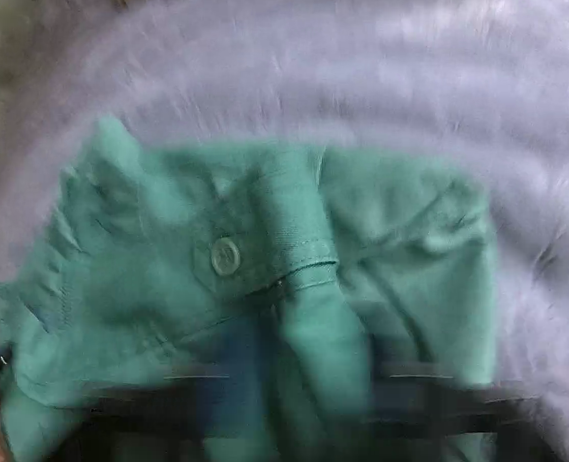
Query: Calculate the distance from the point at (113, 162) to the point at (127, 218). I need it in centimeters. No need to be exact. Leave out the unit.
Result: 4
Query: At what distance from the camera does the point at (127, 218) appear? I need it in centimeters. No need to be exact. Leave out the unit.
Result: 18
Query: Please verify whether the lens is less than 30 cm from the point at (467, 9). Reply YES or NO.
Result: YES
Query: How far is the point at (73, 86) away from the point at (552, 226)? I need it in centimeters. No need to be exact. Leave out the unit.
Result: 58
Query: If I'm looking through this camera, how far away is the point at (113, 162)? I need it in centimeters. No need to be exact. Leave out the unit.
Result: 19
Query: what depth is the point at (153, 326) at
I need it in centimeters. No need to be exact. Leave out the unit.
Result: 16
